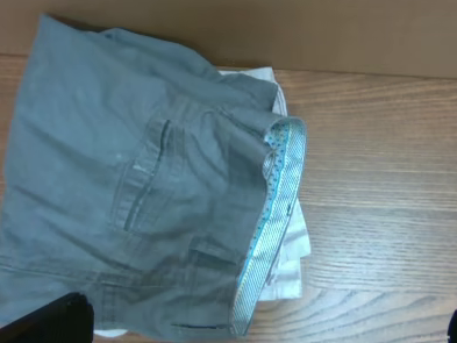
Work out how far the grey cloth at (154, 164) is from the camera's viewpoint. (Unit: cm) 35.9 centimeters
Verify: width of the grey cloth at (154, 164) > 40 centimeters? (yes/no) No
